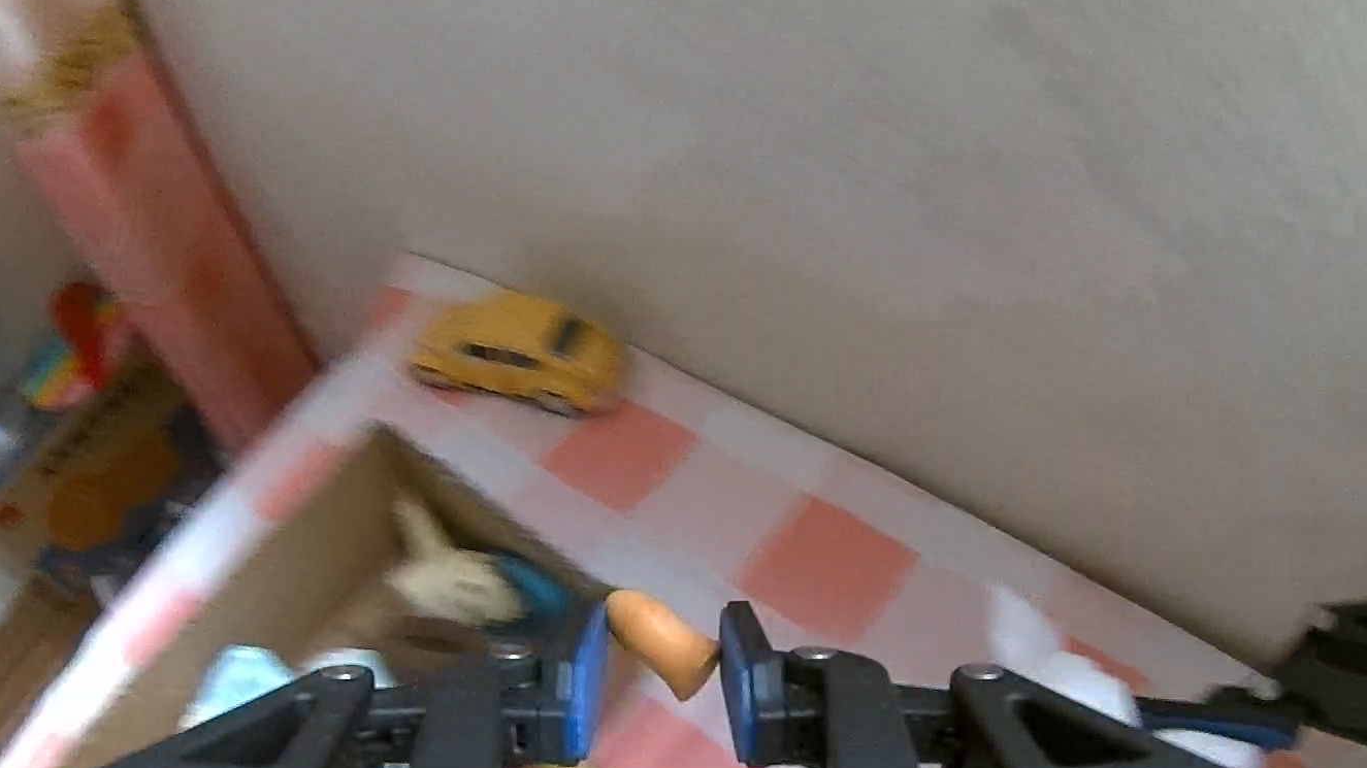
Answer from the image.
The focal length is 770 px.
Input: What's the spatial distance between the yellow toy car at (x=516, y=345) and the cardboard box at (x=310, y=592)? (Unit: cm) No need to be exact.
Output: 15cm
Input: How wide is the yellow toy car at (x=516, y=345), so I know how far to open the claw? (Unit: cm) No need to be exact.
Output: 5cm
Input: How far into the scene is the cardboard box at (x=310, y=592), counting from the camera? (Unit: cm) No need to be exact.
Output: 29cm
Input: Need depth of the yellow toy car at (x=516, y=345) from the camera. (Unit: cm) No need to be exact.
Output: 36cm
